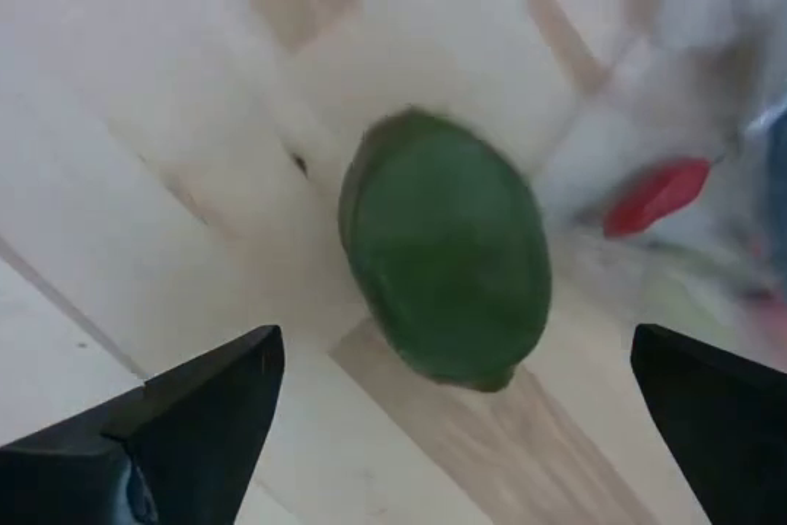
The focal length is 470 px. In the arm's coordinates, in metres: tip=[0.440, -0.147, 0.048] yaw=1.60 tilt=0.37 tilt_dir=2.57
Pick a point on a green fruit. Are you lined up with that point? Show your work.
Green fruit: pixel (442, 232)
Where the gripper would land: (450, 343)
Offset right in the picture: about -0.003 m
Offset up in the picture: about 0.027 m
Picture right, in the arm's axes = (cos(yaw), sin(yaw)) = (cos(1.60), sin(1.60)) = (-0.029, 1.000)
Picture up, in the arm's axes = (-sin(yaw), cos(yaw)) = (-1.000, -0.029)
Move = offset right * picture right + offset up * picture up = -0.003 * (-0.029, 1.000) + 0.027 * (-1.000, -0.029) = (-0.027, -0.004) m
New position = tip + move = (0.440, -0.147) + (-0.027, -0.004) = (0.413, -0.151) m
Distance to move = sqrt((-0.027)^2 + (-0.004)^2) = 0.027 m
Lined up (within 0.02 m)? 0.027 >= 0.02, so no
